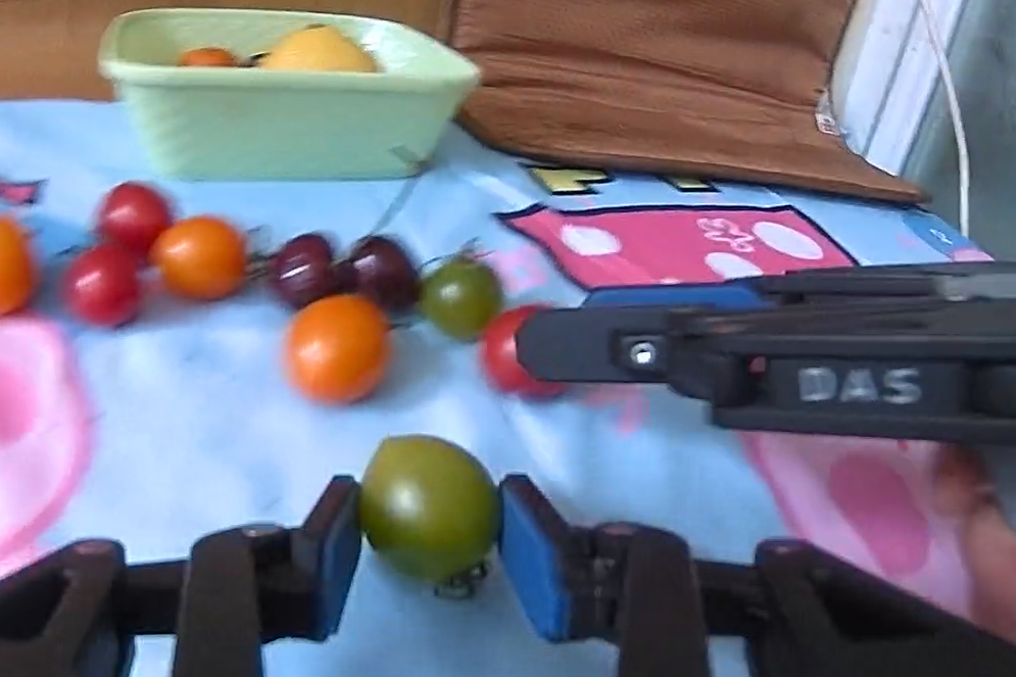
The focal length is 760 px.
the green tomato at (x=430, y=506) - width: 2.8 centimeters
